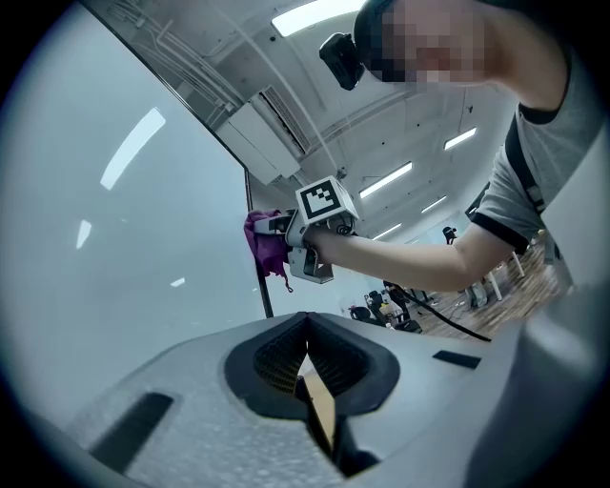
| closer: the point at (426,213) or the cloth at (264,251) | The cloth at (264,251). |
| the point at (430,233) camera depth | 4.55 meters. |
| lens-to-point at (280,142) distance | 1.37 meters. |
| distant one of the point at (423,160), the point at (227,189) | The point at (423,160). |
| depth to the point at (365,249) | 0.22 meters. |
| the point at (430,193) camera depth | 4.29 meters. |
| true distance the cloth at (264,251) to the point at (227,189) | 0.17 meters. |
